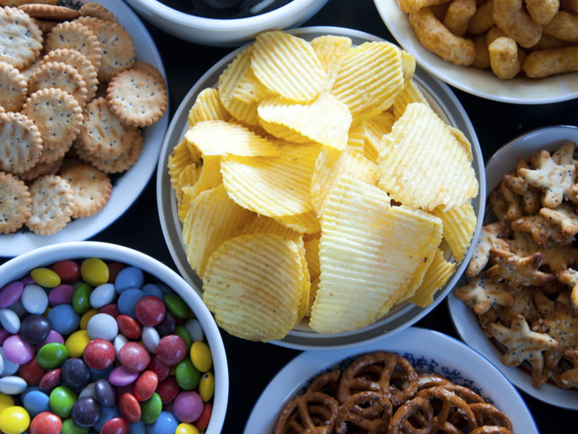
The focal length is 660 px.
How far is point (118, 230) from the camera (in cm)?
44.3
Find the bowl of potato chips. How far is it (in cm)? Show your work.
Location: (319, 189)
Edges: (157, 191), (483, 185)
Span in pixels = sqrt((483 - 157)^2 + (191 - 185)^2) = 326 px
True span: about 19.1 cm
Distance = focal length * true span / span in pixels = 660 * 19.1 / 326 = 38.7 cm
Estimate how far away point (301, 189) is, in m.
0.382
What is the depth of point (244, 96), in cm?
38.7
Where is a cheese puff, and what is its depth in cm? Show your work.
Location: (441, 39)
Edges: (409, 14), (472, 62)
Span in pixels = sqrt((472 - 409)^2 + (62 - 14)^2) = 79 px
True span: about 4.8 cm
Distance = focal length * true span / span in pixels = 660 * 4.8 / 79 = 40.1 cm
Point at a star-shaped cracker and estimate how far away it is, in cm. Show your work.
Location: (523, 343)
Edges: (488, 324), (543, 357)
Span in pixels = sqrt((543 - 488)^2 + (357 - 324)^2) = 64 px
True span: about 4.1 cm
Distance = focal length * true span / span in pixels = 660 * 4.1 / 64 = 42.3 cm
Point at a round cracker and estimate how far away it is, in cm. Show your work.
Location: (138, 95)
Edges: (129, 124), (148, 63)
Span in pixels = sqrt((148 - 129)^2 + (124 - 63)^2) = 64 px
True span: about 3.9 cm
Distance = focal length * true span / span in pixels = 660 * 3.9 / 64 = 40.2 cm
